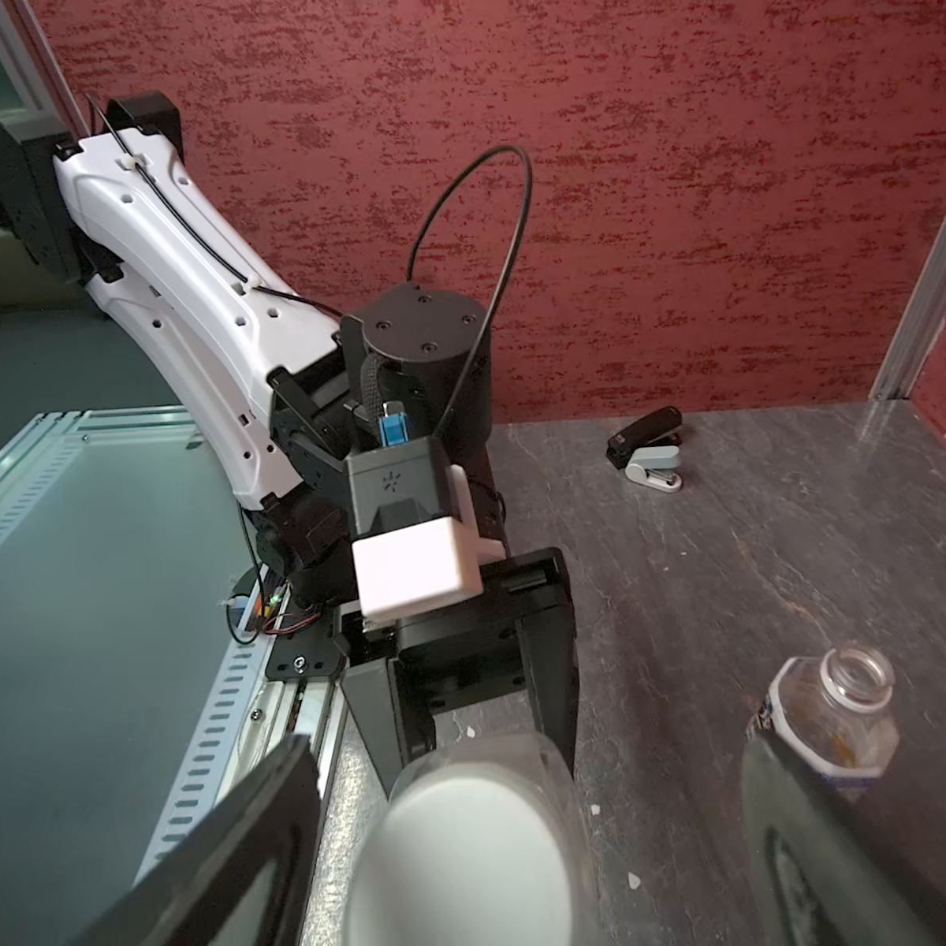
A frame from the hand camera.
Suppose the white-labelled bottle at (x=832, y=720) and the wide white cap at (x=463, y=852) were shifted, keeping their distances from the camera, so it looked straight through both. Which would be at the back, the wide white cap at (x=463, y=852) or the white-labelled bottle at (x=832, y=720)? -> The white-labelled bottle.
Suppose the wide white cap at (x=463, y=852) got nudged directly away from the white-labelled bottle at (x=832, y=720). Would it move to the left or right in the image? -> Left.
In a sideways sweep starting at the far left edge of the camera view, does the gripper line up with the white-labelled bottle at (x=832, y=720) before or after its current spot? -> After.
